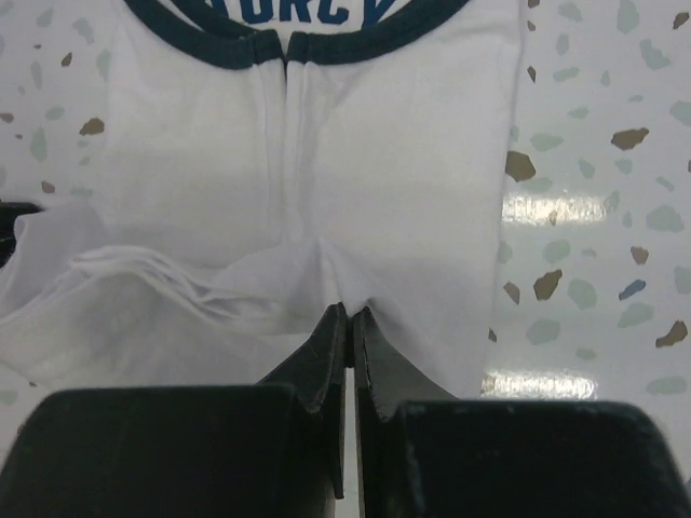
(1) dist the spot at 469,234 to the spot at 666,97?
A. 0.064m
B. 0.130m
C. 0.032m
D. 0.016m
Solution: B
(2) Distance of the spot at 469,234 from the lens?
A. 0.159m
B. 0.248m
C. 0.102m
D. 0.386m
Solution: B
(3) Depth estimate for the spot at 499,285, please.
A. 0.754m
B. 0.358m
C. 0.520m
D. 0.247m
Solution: D
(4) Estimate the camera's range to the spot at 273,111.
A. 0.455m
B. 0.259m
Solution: B
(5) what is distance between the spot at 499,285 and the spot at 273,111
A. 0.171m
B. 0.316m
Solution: A
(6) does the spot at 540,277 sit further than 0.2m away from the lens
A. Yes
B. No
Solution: A
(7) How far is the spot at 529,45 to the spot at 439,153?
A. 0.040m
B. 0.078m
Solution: B
